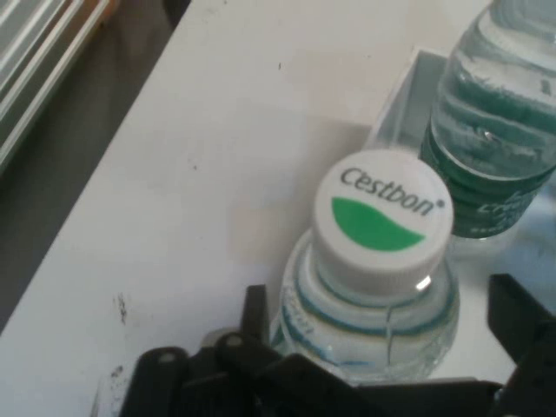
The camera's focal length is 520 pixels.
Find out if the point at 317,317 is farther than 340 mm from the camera no
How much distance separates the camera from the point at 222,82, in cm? The camera is 38.4 cm from the point at 222,82.
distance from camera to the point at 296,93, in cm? Roughly 37.4 cm.
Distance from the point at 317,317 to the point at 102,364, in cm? Looks like 18.6 cm.
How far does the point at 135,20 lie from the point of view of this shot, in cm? 76.6 cm, roughly.
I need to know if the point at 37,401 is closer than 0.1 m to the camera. no
